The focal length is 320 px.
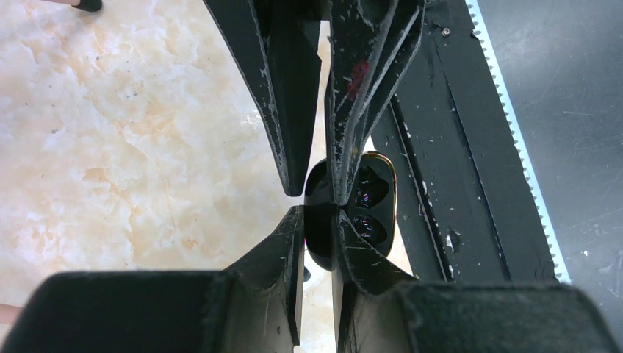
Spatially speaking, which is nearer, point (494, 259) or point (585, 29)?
point (494, 259)

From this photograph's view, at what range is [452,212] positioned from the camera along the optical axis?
1.120ft

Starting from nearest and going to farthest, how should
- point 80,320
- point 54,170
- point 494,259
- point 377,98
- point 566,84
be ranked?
1. point 80,320
2. point 377,98
3. point 54,170
4. point 494,259
5. point 566,84

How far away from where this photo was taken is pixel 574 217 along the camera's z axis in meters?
0.35

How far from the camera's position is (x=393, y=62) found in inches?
4.96

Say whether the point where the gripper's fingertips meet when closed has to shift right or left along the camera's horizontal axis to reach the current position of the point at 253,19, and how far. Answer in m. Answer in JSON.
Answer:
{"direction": "left", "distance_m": 0.018}

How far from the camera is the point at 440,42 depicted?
1.151ft

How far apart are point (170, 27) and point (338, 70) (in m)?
0.31

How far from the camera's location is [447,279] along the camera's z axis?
337 millimetres

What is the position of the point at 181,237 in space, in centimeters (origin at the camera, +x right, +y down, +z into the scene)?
(-13.3, 6.0, 31.1)

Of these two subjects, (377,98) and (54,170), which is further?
(54,170)

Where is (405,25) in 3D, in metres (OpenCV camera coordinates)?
(0.030, -0.052, 0.109)

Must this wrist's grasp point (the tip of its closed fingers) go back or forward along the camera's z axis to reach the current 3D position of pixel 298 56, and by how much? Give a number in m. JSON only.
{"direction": "back", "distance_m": 0.037}

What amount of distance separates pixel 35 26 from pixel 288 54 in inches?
14.09

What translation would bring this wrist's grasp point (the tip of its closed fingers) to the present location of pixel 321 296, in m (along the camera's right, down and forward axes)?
(0.005, 0.102, 0.171)

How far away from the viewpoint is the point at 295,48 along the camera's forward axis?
0.11m

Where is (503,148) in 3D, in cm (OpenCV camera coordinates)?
(20.7, -3.1, 34.9)

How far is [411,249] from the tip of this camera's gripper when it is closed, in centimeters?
22.1

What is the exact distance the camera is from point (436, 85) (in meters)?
0.35

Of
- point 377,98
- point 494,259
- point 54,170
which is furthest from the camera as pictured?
point 494,259

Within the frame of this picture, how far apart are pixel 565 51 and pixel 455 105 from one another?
153 mm

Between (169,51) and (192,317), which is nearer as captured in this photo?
(192,317)

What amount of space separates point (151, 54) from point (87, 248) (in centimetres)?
20.2

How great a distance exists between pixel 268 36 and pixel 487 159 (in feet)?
1.06

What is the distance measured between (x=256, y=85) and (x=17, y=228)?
0.34 m

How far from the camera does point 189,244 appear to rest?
1.020 ft

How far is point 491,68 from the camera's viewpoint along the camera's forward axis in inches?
14.01
